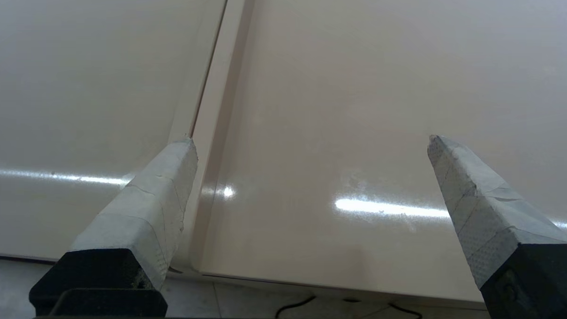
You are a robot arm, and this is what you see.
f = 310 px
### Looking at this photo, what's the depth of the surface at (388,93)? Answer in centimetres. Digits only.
24.8

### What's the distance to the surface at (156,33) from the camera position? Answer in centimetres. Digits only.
27.4

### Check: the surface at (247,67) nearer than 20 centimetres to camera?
nope

